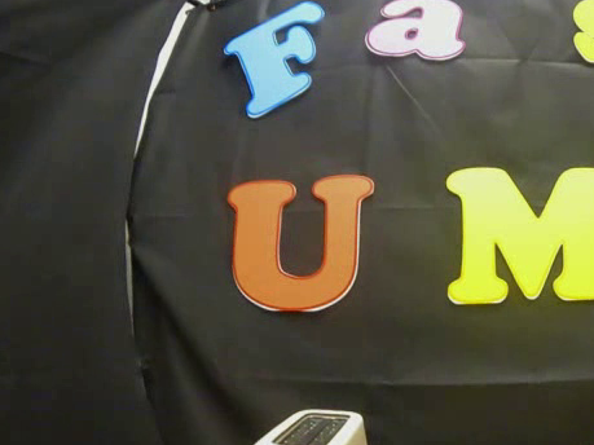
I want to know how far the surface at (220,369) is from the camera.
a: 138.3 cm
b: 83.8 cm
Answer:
b
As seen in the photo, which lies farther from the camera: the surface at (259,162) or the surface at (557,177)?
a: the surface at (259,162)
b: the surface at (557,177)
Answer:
a
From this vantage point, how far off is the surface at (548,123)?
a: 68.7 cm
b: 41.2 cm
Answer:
a
